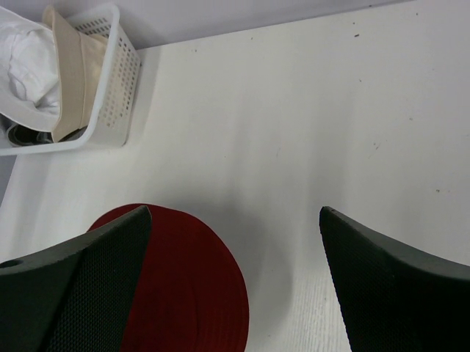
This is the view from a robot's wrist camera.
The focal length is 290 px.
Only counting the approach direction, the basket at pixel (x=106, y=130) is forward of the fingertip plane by 27.7 cm.
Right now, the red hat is 16.4 cm from the gripper tips.
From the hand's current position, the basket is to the left.
